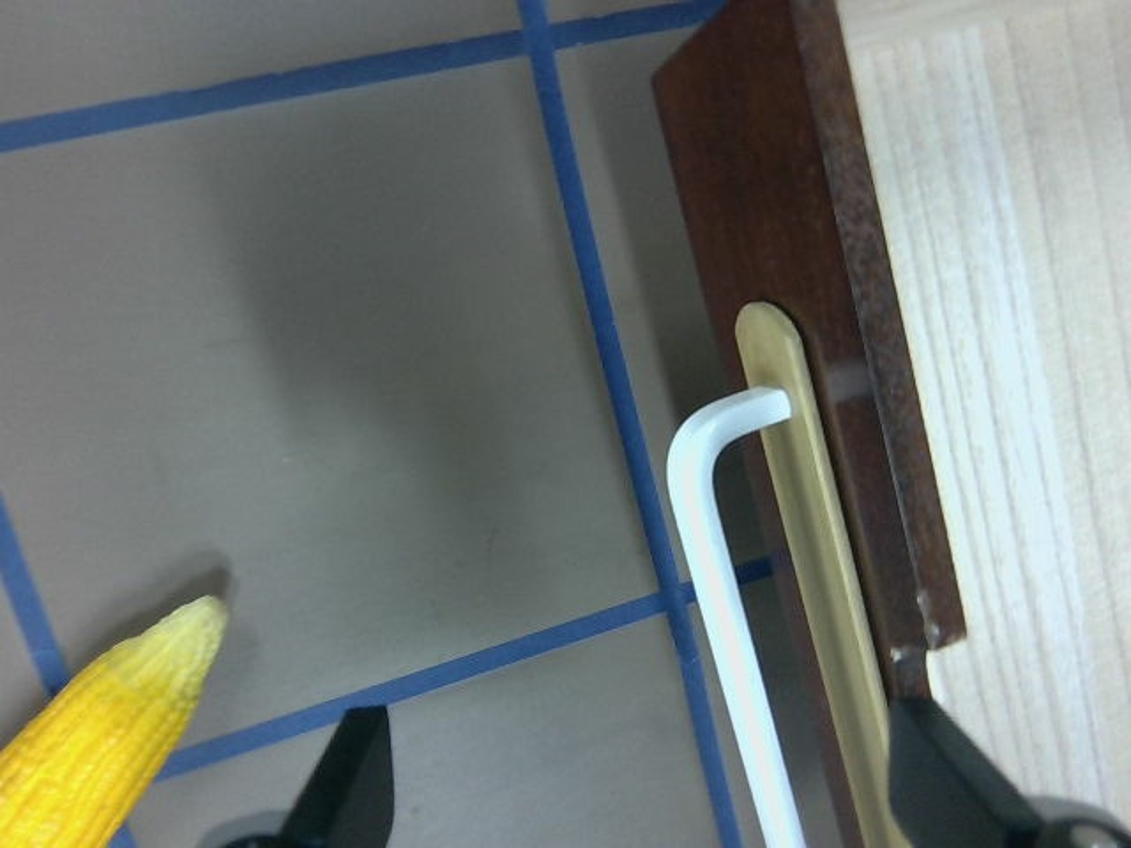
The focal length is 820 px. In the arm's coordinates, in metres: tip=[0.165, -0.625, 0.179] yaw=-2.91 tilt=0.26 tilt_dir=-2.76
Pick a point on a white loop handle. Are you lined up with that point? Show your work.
White loop handle: pixel (736, 416)
Going straight down, the gripper lands at: (488, 534)
Offset right in the picture ≈ 0.041 m
Offset up in the picture ≈ 0.056 m
Picture right, in the arm's axes = (cos(yaw), sin(yaw)) = (cos(-2.91), sin(-2.91)) = (-0.973, -0.230)
Picture up, in the arm's axes = (-sin(yaw), cos(yaw)) = (0.230, -0.973)
Move = offset right × picture right + offset up × picture up = 0.041 × (-0.973, -0.230) + 0.056 × (0.230, -0.973) = (-0.027, -0.064) m
Target = tip + move = (0.165, -0.625) + (-0.027, -0.064) = (0.138, -0.689) m
Distance to move = √((-0.027)² + (-0.064)²) = 0.069 m
Lined up (within 0.02 m)? 0.069 ≥ 0.02, so no
